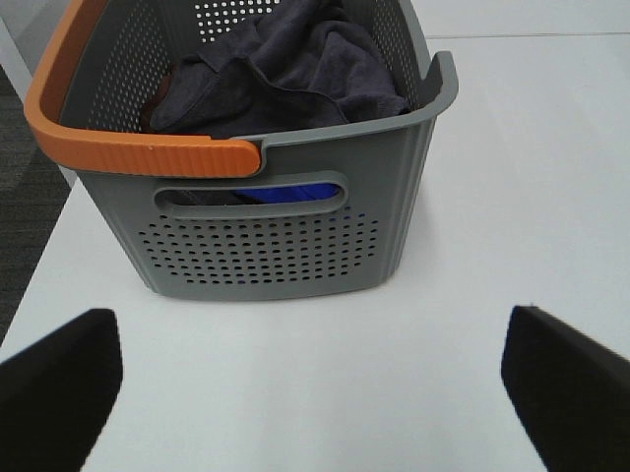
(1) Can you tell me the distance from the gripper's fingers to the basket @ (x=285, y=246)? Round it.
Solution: Approximately 23 cm.
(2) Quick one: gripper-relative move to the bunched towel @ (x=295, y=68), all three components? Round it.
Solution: 1 cm to the left, 3 cm up and 43 cm forward.
